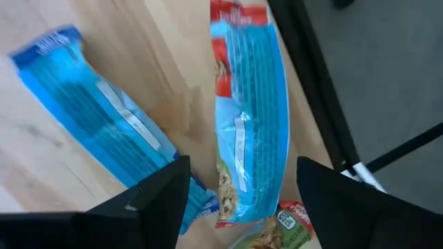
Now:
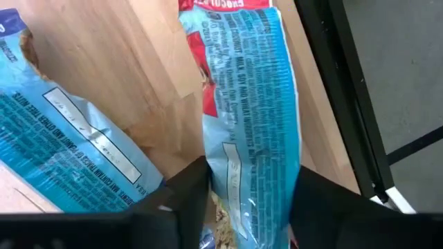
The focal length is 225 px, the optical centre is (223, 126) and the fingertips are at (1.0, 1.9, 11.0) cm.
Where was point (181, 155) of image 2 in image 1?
[189, 135]
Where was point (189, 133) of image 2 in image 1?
[195, 116]
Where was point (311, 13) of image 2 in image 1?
[289, 29]
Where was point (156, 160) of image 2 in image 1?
[170, 138]
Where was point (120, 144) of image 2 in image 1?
[146, 122]
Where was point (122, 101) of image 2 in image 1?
[145, 91]
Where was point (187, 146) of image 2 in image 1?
[193, 128]
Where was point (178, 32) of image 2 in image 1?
[187, 39]
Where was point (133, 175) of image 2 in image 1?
[156, 145]
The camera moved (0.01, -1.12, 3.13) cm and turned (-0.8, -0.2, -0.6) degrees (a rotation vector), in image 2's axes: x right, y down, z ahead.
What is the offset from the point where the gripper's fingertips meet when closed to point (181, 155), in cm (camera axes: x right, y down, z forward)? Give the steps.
In image 1: (189, 135)
Lens distortion: small
Corrected for the turn = (189, 135) rotated by (0.8, 0.2, 0.6) degrees = (190, 131)
Disparity in y = 131 - 155 = -24 px
Pixels from centre = 131 - 126 = 5 px
Depth = (focal length * move down - pixels from centre * move ahead) / disparity = (225 * (-1.12) - 5 * 3.13) / (-24) = (-252 - 15.65) / (-24) = -267.65 / (-24) = 11.2 cm
Right of the camera = (x - centre x) * depth / focal length = (181 - 223) * 11.2 / 225 = -2.1 cm
Down from the camera = (y - centre y) * depth / focal length = (155 - 126) * 11.2 / 225 = 1.4 cm
Offset = (right, down, depth) - fingertips = (-2.1, 1.4, 11.2) - (1.0, 1.9, 11.0) = (-3.1, -0.5, 0.2) cm
Between the fingers? maybe
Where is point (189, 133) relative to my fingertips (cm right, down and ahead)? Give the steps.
In image 1: (195, 116)
Lens distortion: small
Corrected for the turn = (195, 116) rotated by (0.8, 0.2, 0.6) degrees = (196, 113)
Disparity in y = 113 - 133 = -20 px
Pixels from centre = 113 - 126 = -13 px
Depth = (focal length * move down - pixels from centre * move ahead) / disparity = (225 * (-1.12) - (-13) * 3.13) / (-20) = (-252 - (-40.69)) / (-20) = -211.31 / (-20) = 10.6 cm
Right of the camera = (x - centre x) * depth / focal length = (189 - 223) * 10.6 / 225 = -1.6 cm
Down from the camera = (y - centre y) * depth / focal length = (133 - 126) * 10.6 / 225 = 0.3 cm
Offset = (right, down, depth) - fingertips = (-1.6, 0.3, 10.6) - (1.0, 1.9, 11.0) = (-2.6, -1.6, -0.4) cm
Between the fingers? maybe
